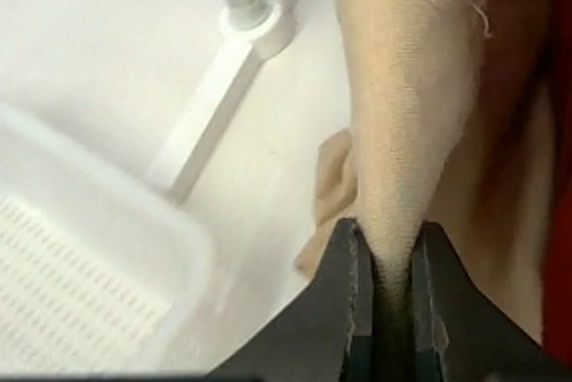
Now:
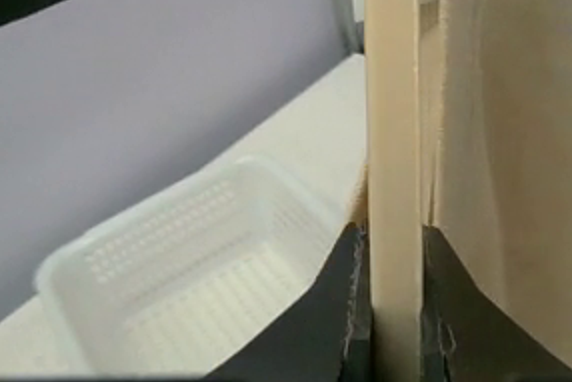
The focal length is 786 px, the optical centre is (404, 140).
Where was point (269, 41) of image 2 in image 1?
out of view
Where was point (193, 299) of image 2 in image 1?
out of view
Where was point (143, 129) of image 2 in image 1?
out of view
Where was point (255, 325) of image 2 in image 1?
[6, 300]
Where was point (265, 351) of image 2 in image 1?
on the gripper
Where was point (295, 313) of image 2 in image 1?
on the gripper
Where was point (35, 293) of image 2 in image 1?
out of view
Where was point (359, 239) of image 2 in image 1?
on the gripper
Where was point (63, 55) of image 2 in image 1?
out of view
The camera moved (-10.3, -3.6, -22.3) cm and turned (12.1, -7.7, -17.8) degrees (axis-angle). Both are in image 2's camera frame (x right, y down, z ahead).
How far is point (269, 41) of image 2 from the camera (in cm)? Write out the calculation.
In image 1: out of view, so can't triangulate
Estimated depth: about 107.9 cm
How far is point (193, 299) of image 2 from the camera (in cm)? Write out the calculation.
In image 1: out of view, so can't triangulate
Estimated depth: about 83.5 cm
